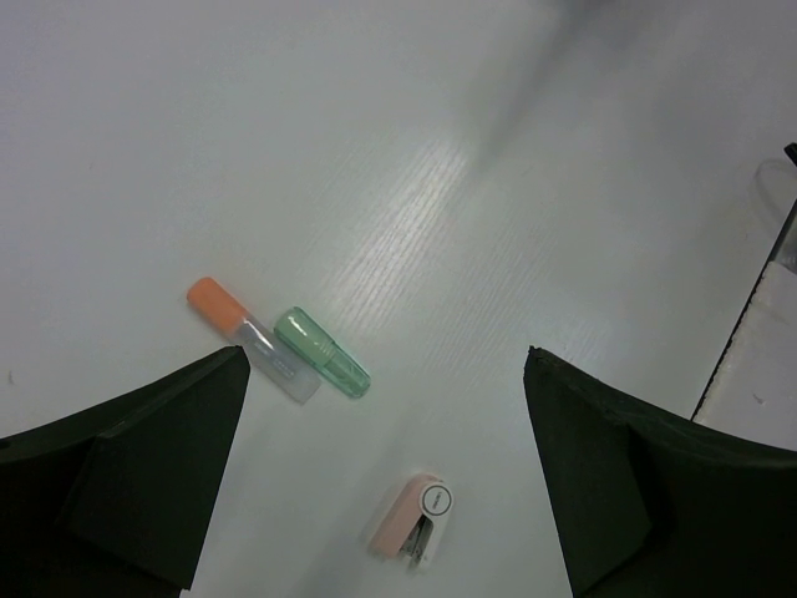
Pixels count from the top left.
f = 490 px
The green highlighter seen at (323,353) — how wide is it in reality?

about 25 mm

What's the depth to the orange highlighter seen at (248,334)?

about 363 mm

Estimate the camera's range to the green highlighter seen at (323,353).

about 366 mm

please estimate depth for the small pinkish-brown block

about 346 mm

For the log: distance between the small pinkish-brown block seen at (416,518) and the green highlighter seen at (323,353)?

about 137 mm

